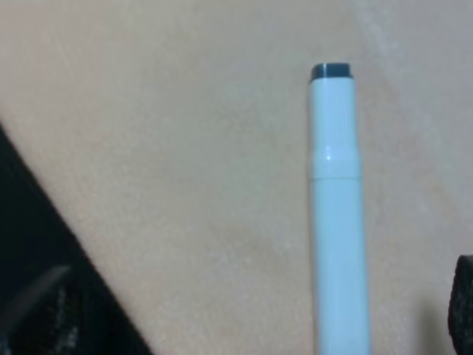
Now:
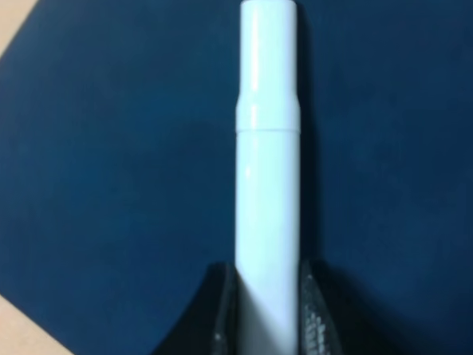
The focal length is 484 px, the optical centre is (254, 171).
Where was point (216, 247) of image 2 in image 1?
out of view
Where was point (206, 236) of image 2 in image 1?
out of view
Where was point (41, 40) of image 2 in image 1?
out of view
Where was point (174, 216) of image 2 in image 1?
out of view
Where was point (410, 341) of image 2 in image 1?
out of view
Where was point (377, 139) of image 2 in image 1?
out of view
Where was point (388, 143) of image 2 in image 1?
out of view
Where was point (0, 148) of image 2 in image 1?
out of view
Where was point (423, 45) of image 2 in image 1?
out of view
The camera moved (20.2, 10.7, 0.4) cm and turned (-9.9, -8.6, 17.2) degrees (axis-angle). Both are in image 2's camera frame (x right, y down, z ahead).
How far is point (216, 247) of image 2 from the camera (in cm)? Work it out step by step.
Match in image 1: out of view, so can't triangulate
Estimated depth ≈ 13.7 cm
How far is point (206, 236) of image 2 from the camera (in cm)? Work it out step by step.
Match in image 1: out of view, so can't triangulate
Estimated depth ≈ 13.7 cm
